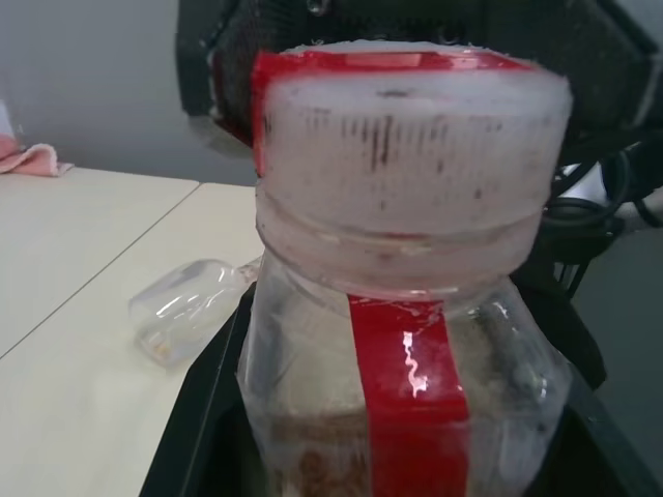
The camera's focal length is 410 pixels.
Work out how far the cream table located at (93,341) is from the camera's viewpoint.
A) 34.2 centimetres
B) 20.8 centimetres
A) 34.2 centimetres
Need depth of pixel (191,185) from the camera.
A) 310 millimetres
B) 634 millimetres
B) 634 millimetres
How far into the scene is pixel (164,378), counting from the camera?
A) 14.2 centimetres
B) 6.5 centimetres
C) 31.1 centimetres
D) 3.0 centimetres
C) 31.1 centimetres
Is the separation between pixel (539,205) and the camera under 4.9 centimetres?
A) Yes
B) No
B) No
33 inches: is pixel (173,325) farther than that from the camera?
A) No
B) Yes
A) No
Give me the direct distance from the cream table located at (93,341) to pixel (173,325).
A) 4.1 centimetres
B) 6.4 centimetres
B) 6.4 centimetres
